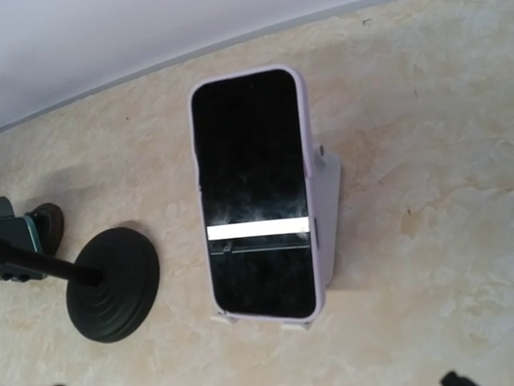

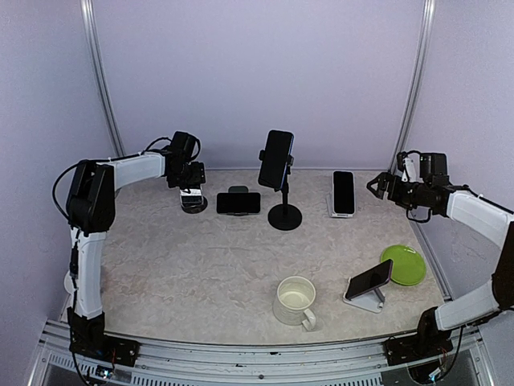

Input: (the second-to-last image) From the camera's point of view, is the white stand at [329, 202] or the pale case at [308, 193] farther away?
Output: The white stand.
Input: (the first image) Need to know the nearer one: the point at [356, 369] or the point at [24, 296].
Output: The point at [356, 369].
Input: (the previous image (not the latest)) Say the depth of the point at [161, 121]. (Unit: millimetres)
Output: 455 millimeters.
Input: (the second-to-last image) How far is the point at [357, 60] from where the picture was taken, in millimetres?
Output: 364 millimeters.
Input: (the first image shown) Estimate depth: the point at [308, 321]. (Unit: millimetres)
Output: 234 millimeters.
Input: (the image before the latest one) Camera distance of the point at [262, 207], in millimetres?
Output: 237 millimeters.
